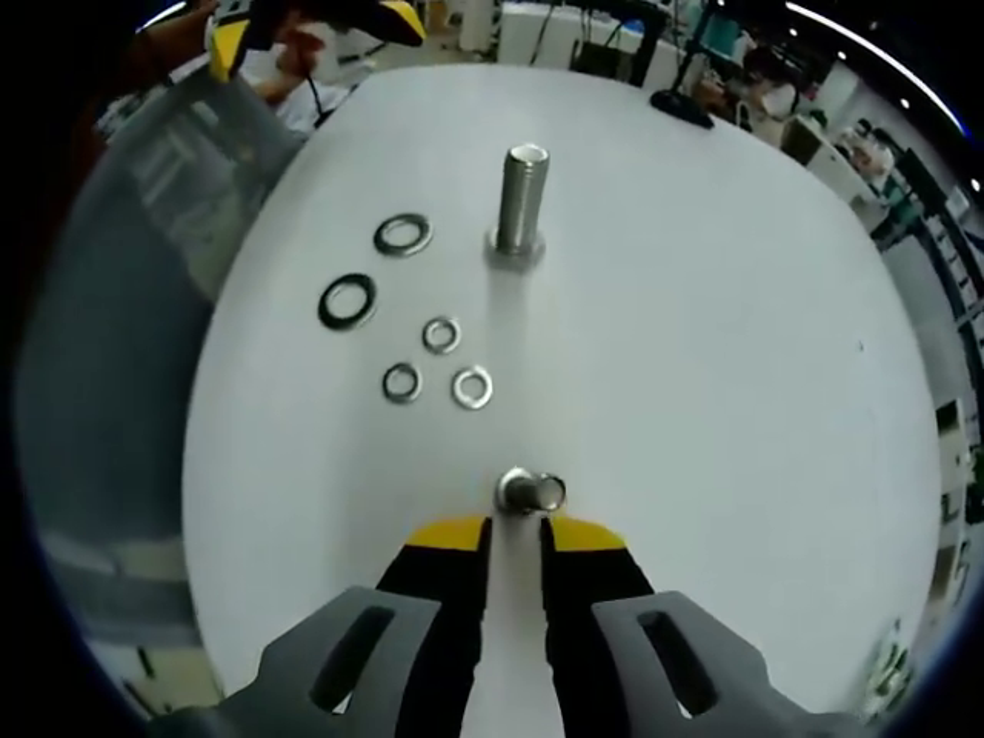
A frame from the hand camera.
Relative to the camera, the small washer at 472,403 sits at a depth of 14.0cm.
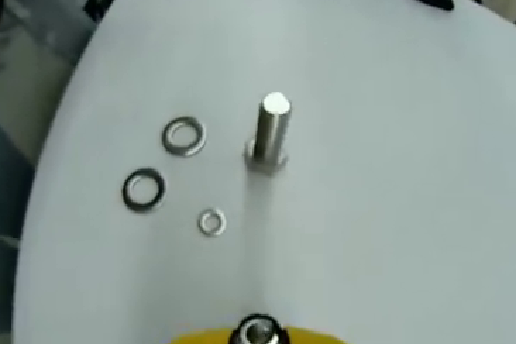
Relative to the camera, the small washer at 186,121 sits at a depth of 23.2cm.
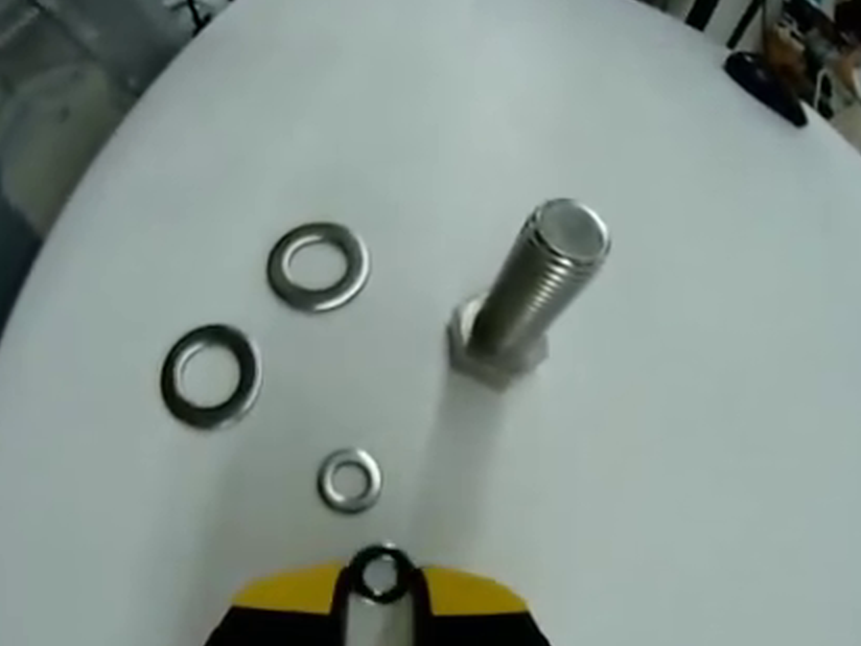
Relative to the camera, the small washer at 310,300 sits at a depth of 14.5cm.
